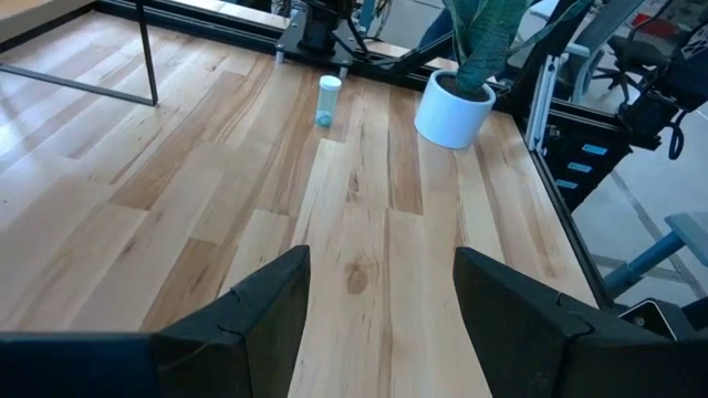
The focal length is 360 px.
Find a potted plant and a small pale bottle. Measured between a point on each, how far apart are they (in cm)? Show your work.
Potted plant: pixel (458, 100), depth: about 46.9 cm
Small pale bottle: pixel (330, 83), depth: about 44.8 cm
Difference across the image: about 16.7 cm
Depth difference = 46.9 - 44.8 = 2.1 cm
Distance = sqrt(difference across the image^2 + depth difference^2) = sqrt(16.7^2 + 2.1^2) = 16.8 cm
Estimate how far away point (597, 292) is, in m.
0.377
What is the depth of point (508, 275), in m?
0.084
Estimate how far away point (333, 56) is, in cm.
59.4
